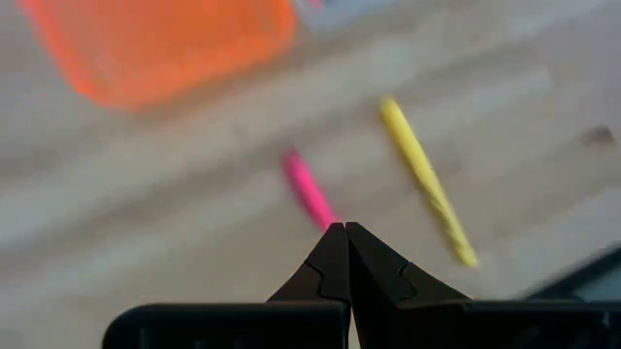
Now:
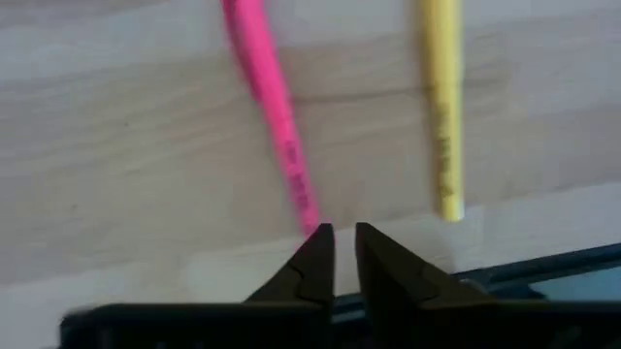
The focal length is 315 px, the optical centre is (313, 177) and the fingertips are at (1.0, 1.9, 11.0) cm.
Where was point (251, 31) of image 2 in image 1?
[305, 181]
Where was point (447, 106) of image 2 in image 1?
[431, 187]
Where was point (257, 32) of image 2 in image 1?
[308, 181]
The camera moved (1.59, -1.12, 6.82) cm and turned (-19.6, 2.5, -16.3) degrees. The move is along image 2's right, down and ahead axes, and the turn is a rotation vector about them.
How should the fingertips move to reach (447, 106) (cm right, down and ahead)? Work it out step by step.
Same point in image 1: (431, 187)
Lens distortion: small
With the camera's turn undone = (431, 187) rotated by (19.6, -2.5, 16.3) degrees = (427, 111)
Parallax in x = 427 - 447 = -20 px
Pixels from centre = 427 - 313 = 114 px
Depth = (focal length × move right - pixels from centre × move ahead) / parallax = (315 × 1.59 - 114 × 6.82) / (-20) = (500.85 - 777.48) / (-20) = -276.63 / (-20) = 13.8 cm
Right of the camera = (x - centre x) × depth / focal length = (447 - 313) × 13.8 / 315 = 5.9 cm
Down from the camera = (y - centre y) × depth / focal length = (106 - 177) × 13.8 / 315 = -3.1 cm
From the fingertips = (right, down, depth) - fingertips = (5.9, -3.1, 13.8) - (1.0, 1.9, 11.0) = (4.9, -5.0, 2.8) cm
Would the fingertips close on that exact spot? no
